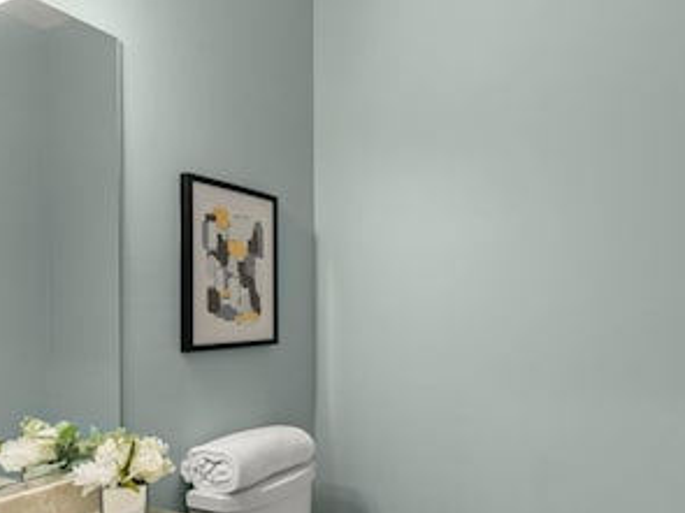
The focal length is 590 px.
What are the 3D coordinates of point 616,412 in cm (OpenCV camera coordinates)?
(80, 46, 164)

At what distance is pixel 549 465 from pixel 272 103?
1.47 metres

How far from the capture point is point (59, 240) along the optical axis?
53.1 inches

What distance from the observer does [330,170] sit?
2212 millimetres

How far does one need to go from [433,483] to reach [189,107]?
4.58 ft

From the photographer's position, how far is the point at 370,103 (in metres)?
2.15

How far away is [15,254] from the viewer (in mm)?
1261

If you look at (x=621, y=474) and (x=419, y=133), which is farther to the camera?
(x=419, y=133)

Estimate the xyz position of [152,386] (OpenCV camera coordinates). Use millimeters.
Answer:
(-490, 346, 1558)

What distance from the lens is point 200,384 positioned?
1707mm

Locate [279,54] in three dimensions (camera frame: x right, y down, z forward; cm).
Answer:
(-20, -68, 212)

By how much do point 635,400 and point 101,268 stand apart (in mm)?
1468

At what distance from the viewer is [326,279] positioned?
2.19 metres

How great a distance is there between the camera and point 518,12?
74.5 inches

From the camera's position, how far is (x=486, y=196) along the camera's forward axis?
6.22 ft

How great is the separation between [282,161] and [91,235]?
82 cm

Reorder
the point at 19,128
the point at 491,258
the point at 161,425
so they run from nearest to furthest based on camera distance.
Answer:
the point at 19,128 < the point at 161,425 < the point at 491,258

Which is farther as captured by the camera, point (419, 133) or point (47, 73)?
point (419, 133)

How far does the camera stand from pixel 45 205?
133 centimetres

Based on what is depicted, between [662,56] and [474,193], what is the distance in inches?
25.3

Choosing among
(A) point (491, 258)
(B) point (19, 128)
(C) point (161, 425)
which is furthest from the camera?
(A) point (491, 258)

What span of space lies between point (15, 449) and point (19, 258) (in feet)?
1.25
